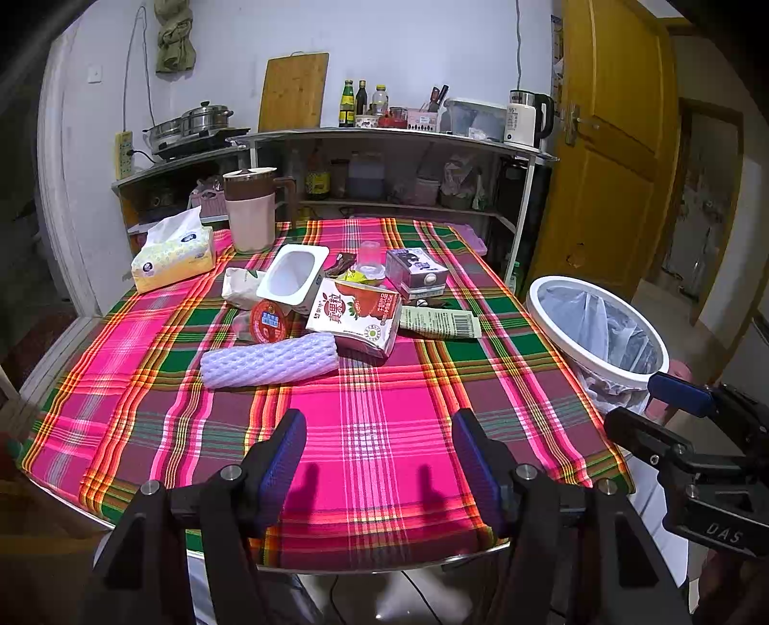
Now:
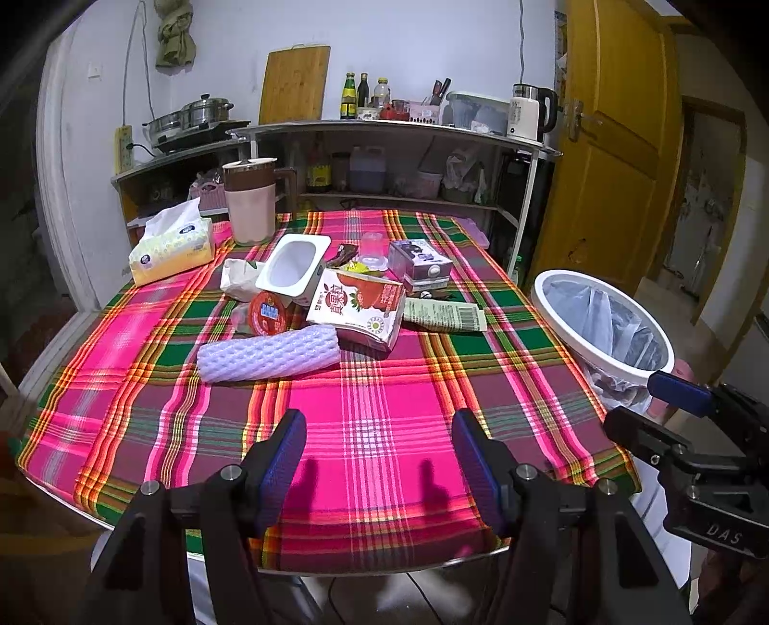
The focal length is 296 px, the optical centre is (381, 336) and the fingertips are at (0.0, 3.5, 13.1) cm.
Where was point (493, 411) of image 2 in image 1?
[488, 415]
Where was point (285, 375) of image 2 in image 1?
[286, 381]
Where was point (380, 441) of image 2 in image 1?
[377, 444]
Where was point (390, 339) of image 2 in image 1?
[386, 346]
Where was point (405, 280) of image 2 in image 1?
[402, 288]
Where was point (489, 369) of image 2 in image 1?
[483, 374]
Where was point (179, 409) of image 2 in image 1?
[183, 413]
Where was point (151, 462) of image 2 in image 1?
[155, 465]
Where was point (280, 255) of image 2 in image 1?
[280, 265]
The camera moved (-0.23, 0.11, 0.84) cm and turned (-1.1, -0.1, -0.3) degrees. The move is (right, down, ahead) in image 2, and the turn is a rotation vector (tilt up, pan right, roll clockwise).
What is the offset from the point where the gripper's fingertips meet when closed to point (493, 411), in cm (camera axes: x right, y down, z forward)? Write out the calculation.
Match in image 1: (488, 415)
Lens distortion: small
With the camera's turn undone = (488, 415) rotated by (1.1, 0.1, 0.3) degrees = (488, 410)
Shift in x = 488 - 493 = -5 px, too small to triangulate
Depth ≈ 20.8 cm
Right of the camera ≈ 8.5 cm
Down from the camera ≈ 5.7 cm
From the fingertips = (right, down, depth) - fingertips = (8.5, 5.7, 20.8) - (0.0, 3.5, 13.1) = (8.5, 2.2, 7.7) cm
Between the fingers? no
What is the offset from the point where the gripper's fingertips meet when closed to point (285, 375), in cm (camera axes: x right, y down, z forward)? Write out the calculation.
Match in image 1: (286, 381)
Lens distortion: small
With the camera's turn undone = (286, 381) rotated by (1.1, 0.1, 0.3) degrees = (287, 375)
Shift in x = 287 - 285 = 2 px, too small to triangulate
Depth ≈ 21.7 cm
Right of the camera ≈ -7.3 cm
Down from the camera ≈ 3.0 cm
From the fingertips = (right, down, depth) - fingertips = (-7.3, 3.0, 21.7) - (0.0, 3.5, 13.1) = (-7.3, -0.5, 8.6) cm
Between the fingers? no
